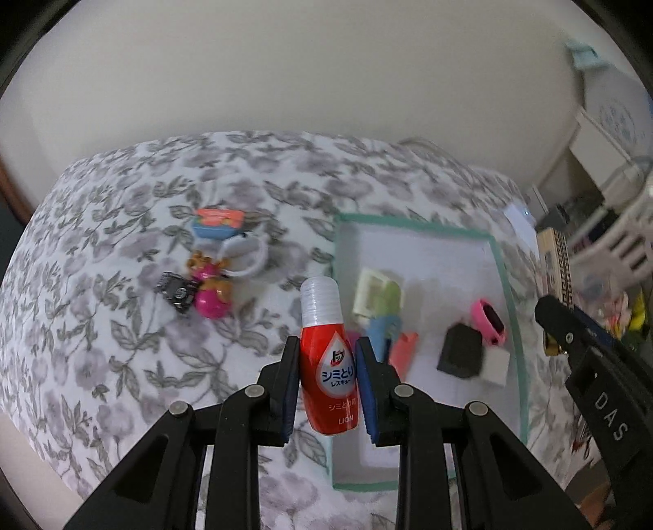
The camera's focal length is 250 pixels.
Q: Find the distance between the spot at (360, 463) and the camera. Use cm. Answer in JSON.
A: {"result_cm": 19}
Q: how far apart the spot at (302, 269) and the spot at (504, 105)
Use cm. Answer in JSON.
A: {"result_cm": 52}
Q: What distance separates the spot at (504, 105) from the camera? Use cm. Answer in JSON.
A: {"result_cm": 32}
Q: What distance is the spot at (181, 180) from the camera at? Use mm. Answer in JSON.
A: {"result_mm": 347}
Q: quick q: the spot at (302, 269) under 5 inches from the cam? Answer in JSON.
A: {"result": false}
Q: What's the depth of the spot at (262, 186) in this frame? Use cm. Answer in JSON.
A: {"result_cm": 34}
